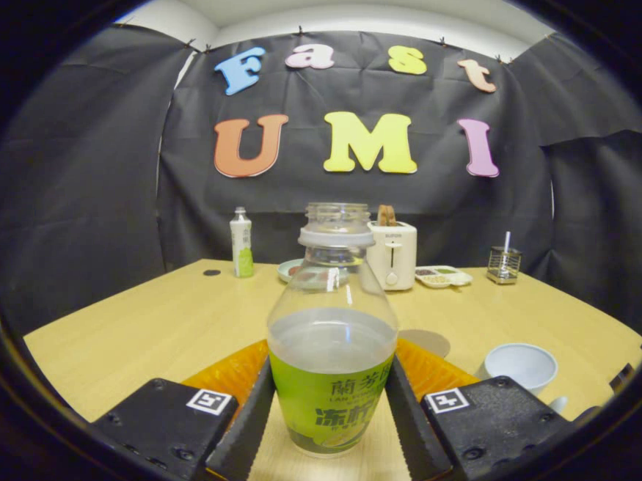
<question>Estimate, in the real 3D scene, the distance from the white toaster at x=392, y=255 to the wooden table at x=165, y=319.</question>
<answer>I get 49.2 centimeters.</answer>
<question>Compute the depth of the small metal holder at x=504, y=264 in camera coordinates.</question>
<answer>Roughly 51.1 centimeters.</answer>
<question>Camera distance of the divided dish at x=444, y=276?</question>
<answer>56.9 centimeters, roughly.</answer>
<question>Which one is less deep in the scene, the bottle at x=332, y=342 or the white toaster at x=392, y=255?</question>
<answer>The bottle, I think.</answer>
<question>Tell me how much more distant the spot at pixel x=472, y=123 is than the flat round coaster at x=425, y=341.</question>
<answer>42.8 centimeters more distance.</answer>
